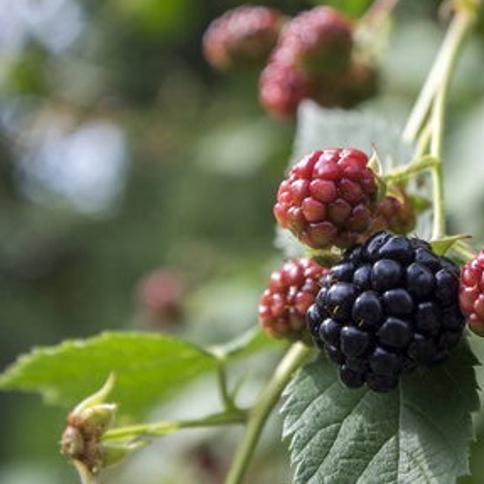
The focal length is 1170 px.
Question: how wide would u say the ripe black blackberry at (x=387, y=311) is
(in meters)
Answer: 0.019 meters

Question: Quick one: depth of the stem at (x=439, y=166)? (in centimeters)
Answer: 16.2 centimeters

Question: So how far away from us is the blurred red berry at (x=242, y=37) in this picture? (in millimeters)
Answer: 231 millimeters

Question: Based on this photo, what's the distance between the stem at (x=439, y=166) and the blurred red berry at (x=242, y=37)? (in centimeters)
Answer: 8.2 centimeters

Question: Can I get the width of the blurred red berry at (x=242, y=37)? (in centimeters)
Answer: 1.3 centimeters

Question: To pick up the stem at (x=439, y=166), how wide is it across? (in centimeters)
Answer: 0.2 centimeters

